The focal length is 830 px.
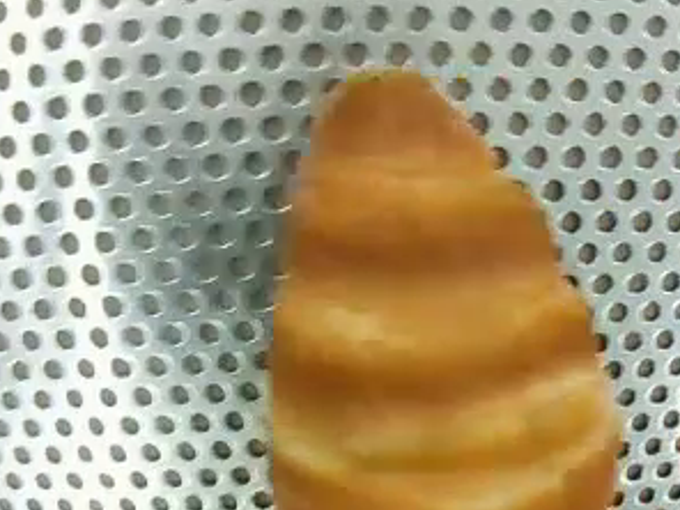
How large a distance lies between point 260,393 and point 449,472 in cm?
5.8

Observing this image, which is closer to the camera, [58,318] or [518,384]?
[518,384]

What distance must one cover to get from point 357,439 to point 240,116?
0.223 feet

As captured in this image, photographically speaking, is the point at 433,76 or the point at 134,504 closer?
the point at 433,76

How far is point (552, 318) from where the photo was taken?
5.56 inches

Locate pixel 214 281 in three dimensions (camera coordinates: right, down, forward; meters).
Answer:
(-0.026, 0.005, 0.172)

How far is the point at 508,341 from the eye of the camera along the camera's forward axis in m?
0.136

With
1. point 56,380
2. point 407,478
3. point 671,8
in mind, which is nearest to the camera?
point 407,478

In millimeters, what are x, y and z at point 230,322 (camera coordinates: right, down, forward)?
(-23, 14, 175)

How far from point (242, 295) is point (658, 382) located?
9.6 centimetres

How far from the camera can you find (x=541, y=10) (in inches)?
6.29

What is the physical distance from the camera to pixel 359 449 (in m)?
0.137

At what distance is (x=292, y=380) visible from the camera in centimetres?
14.3

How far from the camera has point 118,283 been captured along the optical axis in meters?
0.172

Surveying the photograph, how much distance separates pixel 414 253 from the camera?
0.136m

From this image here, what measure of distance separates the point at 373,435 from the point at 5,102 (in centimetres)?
10.0

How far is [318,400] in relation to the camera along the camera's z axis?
0.459 ft

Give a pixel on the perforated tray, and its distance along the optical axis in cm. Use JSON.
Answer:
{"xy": [1, 97], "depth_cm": 16.1}
